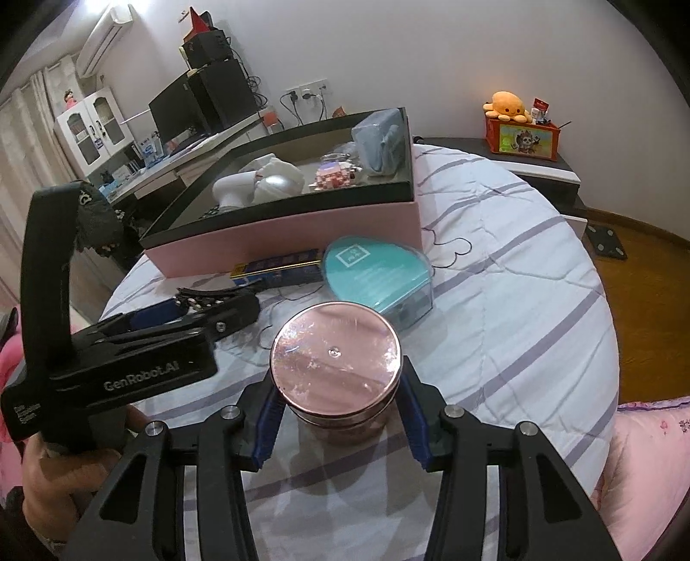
Can you work out the 3D position of the rose-gold jar relative to the camera? Please use x right, y up, z backward and give the numbers in mm.
(-1, -24, -92)
